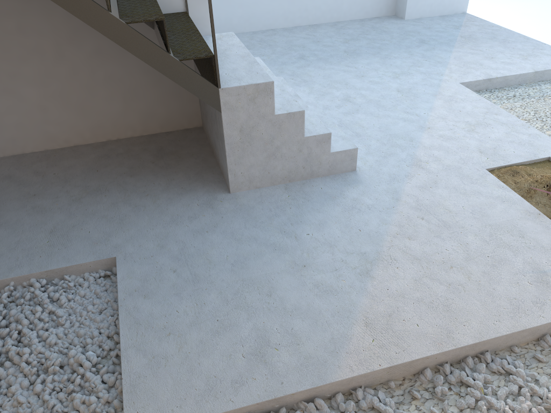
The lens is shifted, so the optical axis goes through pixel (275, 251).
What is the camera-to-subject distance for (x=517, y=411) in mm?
2038

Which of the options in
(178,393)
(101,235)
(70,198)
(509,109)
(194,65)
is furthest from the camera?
(509,109)

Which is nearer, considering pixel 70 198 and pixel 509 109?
pixel 70 198

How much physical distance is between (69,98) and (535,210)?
135 inches

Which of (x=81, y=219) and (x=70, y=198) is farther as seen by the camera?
(x=70, y=198)

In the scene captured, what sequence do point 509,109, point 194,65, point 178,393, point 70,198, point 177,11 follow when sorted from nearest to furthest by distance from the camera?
point 178,393 < point 70,198 < point 177,11 < point 194,65 < point 509,109

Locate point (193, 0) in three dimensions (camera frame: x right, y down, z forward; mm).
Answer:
(-603, -1855, 3515)

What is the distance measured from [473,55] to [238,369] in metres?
4.84

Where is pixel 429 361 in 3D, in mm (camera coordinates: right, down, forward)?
(710, 505, 2187)

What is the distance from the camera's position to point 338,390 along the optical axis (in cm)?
212

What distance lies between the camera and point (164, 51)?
260cm

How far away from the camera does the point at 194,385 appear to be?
208 cm

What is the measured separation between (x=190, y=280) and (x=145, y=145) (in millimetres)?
1742

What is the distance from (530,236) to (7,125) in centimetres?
379

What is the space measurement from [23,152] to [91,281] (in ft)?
5.77

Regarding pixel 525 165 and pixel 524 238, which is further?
pixel 525 165

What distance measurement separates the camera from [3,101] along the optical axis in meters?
3.56

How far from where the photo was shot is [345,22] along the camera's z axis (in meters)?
6.55

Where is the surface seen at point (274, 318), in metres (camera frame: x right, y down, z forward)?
(0.00, 0.33, 2.37)

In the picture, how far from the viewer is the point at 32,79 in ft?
11.6

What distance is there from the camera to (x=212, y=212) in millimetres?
3099

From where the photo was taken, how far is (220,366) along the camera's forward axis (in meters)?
2.15

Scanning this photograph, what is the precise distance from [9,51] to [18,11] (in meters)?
0.29
